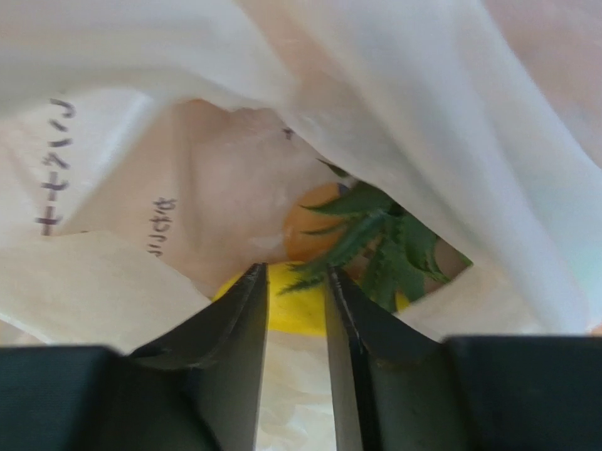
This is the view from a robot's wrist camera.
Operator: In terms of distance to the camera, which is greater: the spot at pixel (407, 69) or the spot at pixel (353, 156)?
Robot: spot at pixel (353, 156)
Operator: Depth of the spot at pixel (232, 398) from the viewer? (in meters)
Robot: 0.075
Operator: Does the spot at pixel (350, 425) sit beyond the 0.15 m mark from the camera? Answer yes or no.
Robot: no
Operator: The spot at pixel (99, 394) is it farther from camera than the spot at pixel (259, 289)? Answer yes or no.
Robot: no
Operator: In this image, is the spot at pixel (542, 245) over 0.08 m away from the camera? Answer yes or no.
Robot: yes
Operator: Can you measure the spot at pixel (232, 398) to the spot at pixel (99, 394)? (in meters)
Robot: 0.046
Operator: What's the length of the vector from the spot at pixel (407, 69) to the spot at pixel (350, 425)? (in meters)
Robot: 0.108
